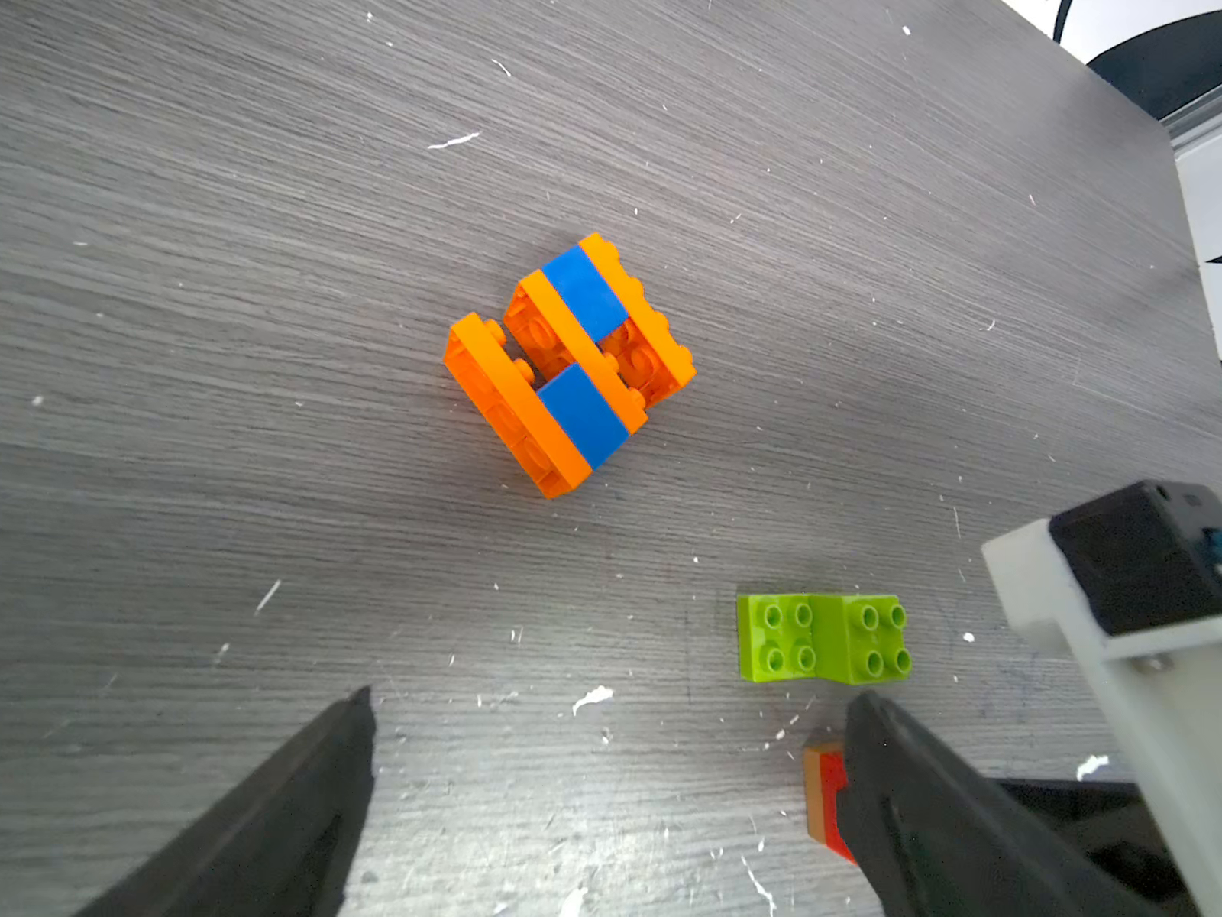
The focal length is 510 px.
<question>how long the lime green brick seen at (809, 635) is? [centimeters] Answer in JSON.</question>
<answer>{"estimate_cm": 6.7}</answer>
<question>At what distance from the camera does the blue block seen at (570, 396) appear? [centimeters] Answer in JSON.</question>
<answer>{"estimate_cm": 17.5}</answer>
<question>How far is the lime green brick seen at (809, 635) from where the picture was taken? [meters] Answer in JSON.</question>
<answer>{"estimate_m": 0.219}</answer>
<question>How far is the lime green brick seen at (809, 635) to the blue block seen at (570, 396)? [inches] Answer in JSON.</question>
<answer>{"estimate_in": 5.6}</answer>
